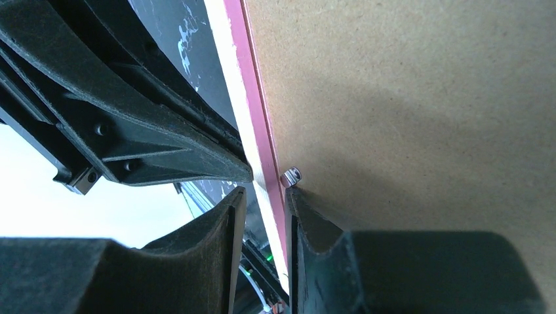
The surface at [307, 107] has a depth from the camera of 11 cm.
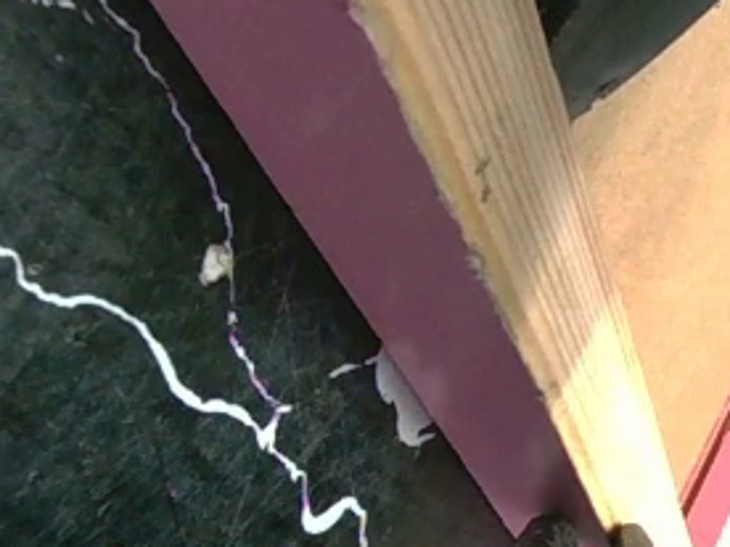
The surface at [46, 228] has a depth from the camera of 8 cm.
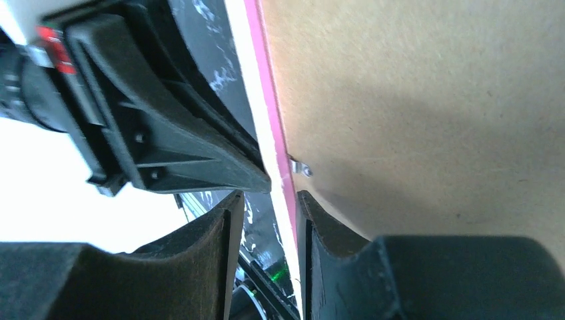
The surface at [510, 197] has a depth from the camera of 9 cm.
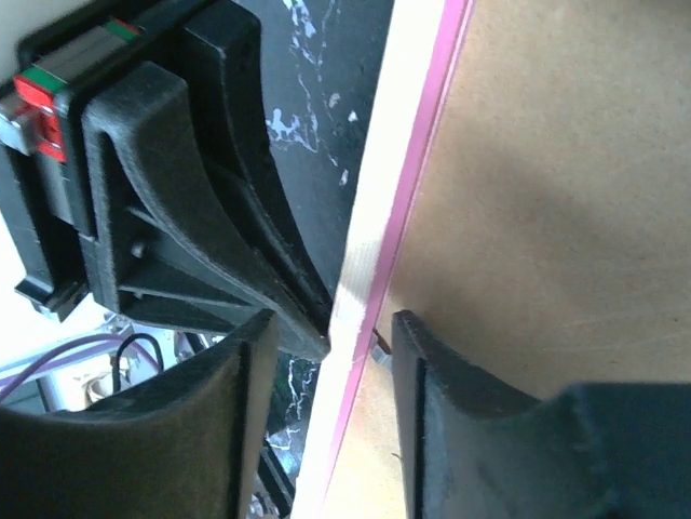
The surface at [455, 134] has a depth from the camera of 12 cm.
